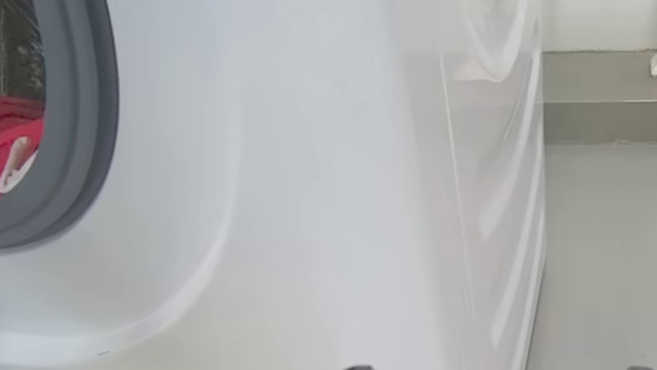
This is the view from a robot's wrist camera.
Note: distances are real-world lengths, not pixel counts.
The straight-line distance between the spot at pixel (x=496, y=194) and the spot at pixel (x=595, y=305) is 36.1 cm.
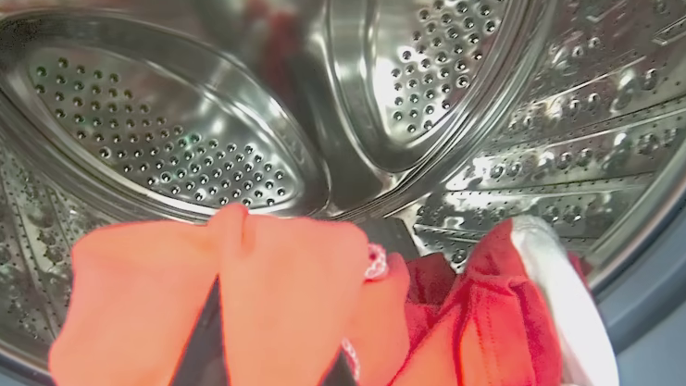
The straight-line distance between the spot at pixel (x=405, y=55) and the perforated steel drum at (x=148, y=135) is 25.3 cm.
